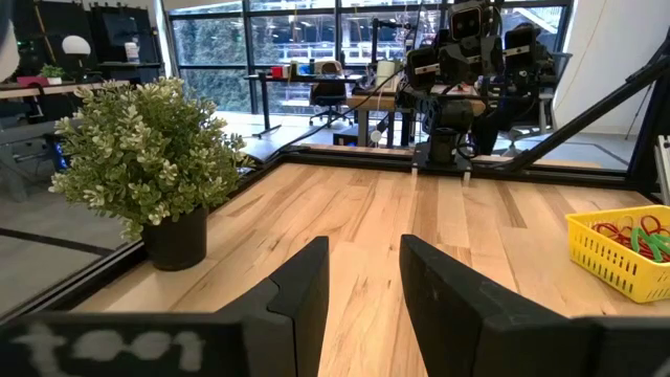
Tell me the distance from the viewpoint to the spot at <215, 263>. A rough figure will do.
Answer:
The spot at <215, 263> has a depth from the camera of 0.42 m.
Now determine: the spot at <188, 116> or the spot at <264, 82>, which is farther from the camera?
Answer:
Between the spot at <188, 116> and the spot at <264, 82>, the object deeper in the scene is the spot at <264, 82>.
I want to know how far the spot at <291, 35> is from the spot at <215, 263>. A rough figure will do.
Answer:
Going straight from the spot at <291, 35> to the spot at <215, 263> covers 3.90 m.
